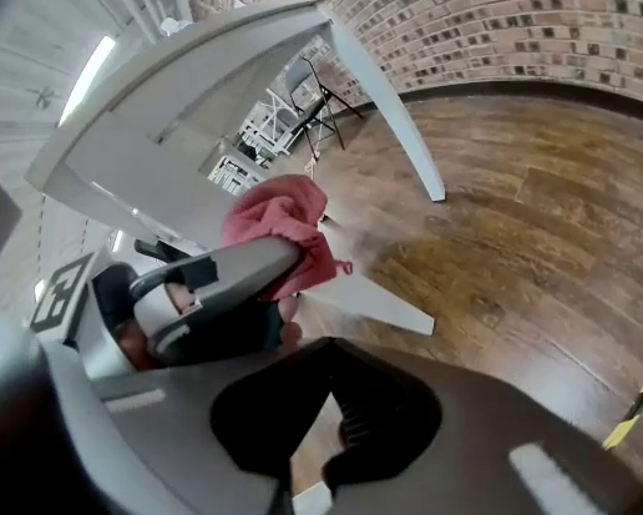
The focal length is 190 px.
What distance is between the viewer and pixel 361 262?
32.04 inches

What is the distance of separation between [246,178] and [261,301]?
15.372 ft

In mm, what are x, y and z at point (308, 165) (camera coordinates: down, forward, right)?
(-946, 1809, -143)

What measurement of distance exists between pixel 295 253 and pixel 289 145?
3276 millimetres

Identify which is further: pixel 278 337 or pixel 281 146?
pixel 281 146

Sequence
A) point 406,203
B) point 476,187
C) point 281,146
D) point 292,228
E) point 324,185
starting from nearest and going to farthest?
point 292,228 → point 476,187 → point 406,203 → point 324,185 → point 281,146

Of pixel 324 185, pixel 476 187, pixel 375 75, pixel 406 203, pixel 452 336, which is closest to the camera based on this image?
pixel 375 75

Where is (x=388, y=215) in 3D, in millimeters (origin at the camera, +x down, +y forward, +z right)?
(-192, 811, 303)

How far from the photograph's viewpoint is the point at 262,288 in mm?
116

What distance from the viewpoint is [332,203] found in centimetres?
119.8

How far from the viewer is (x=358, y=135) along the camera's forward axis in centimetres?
137.3

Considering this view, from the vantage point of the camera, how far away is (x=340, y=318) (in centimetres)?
77.1

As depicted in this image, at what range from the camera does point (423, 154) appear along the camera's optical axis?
47.8cm

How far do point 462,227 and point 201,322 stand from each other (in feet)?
2.353

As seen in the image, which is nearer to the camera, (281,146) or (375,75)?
(375,75)

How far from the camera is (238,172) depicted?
3869mm

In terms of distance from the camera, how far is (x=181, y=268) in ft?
0.298

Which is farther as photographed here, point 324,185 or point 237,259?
point 324,185

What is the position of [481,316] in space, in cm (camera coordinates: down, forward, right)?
(16.8, 40.9, 43.5)

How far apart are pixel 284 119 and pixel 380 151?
2.780 m

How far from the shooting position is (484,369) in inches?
13.77

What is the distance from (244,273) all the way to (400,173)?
0.970m

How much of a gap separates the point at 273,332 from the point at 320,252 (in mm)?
66
